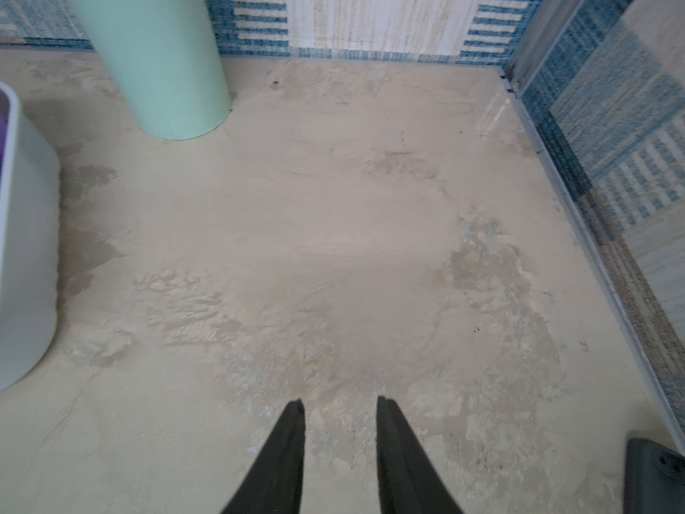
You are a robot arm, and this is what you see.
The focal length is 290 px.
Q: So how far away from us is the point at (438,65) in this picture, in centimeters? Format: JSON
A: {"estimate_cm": 43.8}
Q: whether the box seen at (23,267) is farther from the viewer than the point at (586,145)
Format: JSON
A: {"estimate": false}
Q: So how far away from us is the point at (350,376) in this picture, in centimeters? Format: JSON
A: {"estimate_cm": 23.3}
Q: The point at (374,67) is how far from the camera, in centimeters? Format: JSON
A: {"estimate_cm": 41.7}
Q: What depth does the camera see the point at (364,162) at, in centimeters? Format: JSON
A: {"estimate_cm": 33.9}
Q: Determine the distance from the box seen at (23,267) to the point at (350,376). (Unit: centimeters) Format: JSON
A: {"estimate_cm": 24.1}
